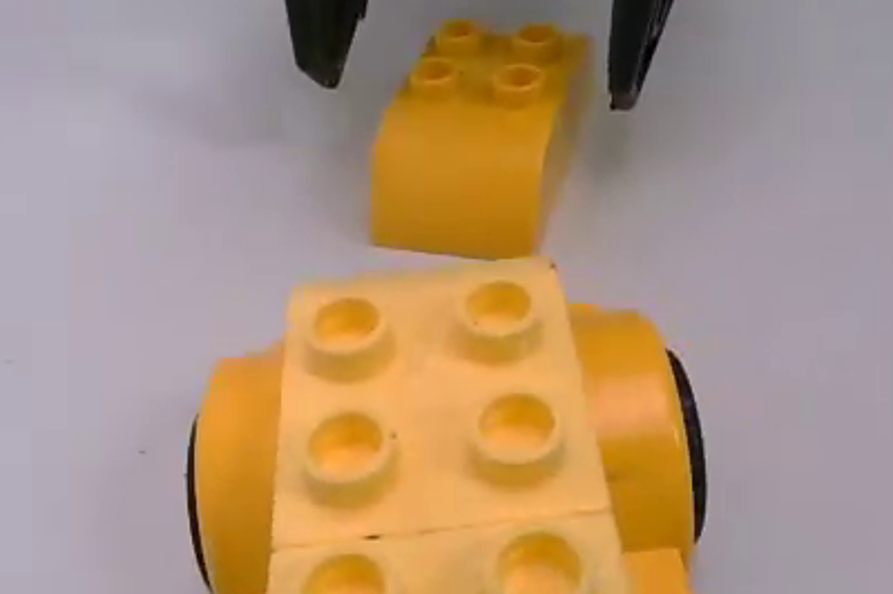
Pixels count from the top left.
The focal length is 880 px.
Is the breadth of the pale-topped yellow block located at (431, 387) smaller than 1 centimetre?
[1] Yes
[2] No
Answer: 2
